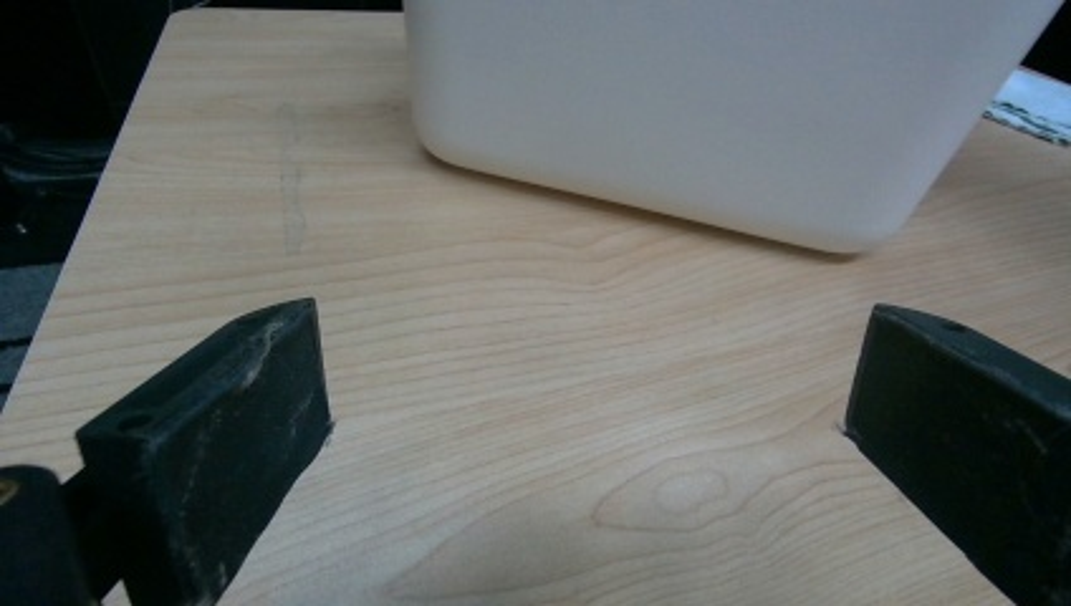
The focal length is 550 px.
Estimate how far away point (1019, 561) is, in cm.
6.4
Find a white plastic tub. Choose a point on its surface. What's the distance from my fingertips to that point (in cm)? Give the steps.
Where the fingertips would meet: at (582, 340), depth ≈ 11.4 cm
White plastic tub: at (769, 119), depth ≈ 22.3 cm
Ahead = object depth - fingertip depth = 22.3 - 11.4 = 10.9 cm
Right of the fingertips ≈ 8.6 cm
Down from the fingertips ≈ -8.3 cm
Distance = √(ahead² + right² + down²) = √(10.9² + 8.6² + (-8.3)²) = 16.2 cm
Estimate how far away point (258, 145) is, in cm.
28.6
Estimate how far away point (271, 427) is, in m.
0.07
